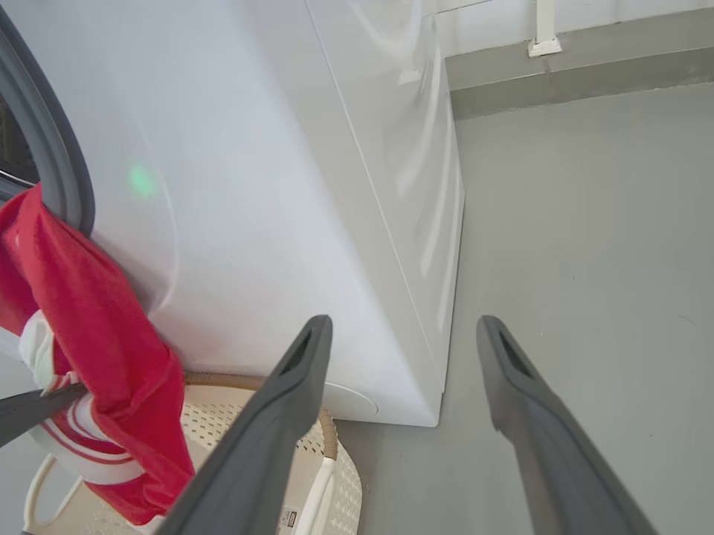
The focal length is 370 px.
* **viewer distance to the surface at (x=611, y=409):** 0.366 metres
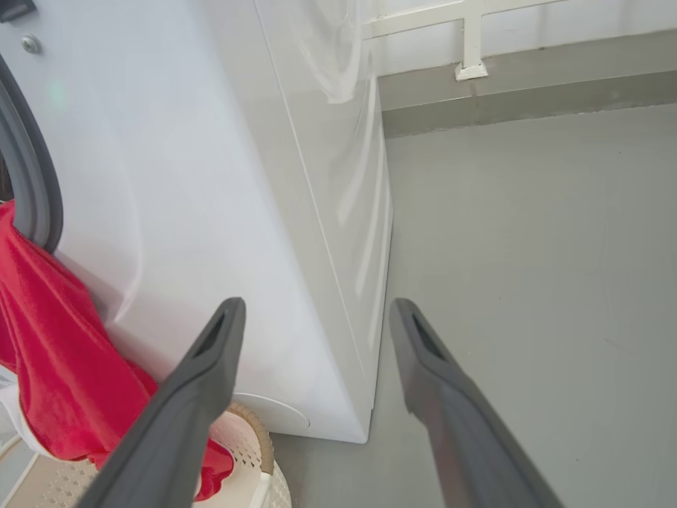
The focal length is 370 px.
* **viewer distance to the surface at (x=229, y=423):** 0.365 metres
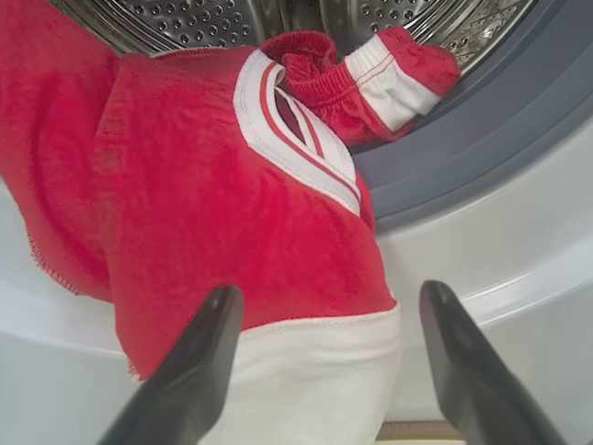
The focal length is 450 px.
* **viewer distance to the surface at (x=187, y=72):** 0.217 metres
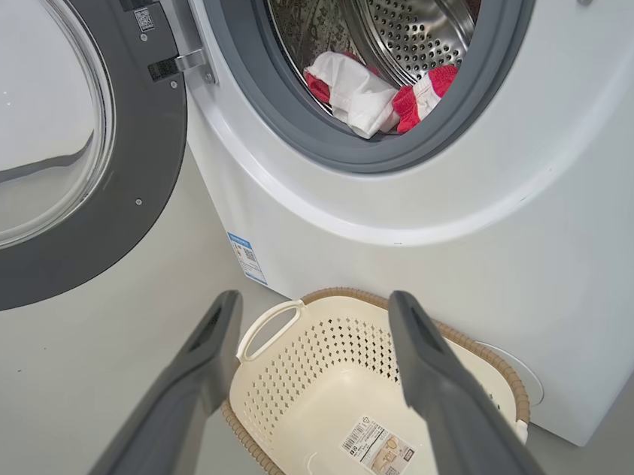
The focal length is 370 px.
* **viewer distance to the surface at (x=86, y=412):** 0.592 metres
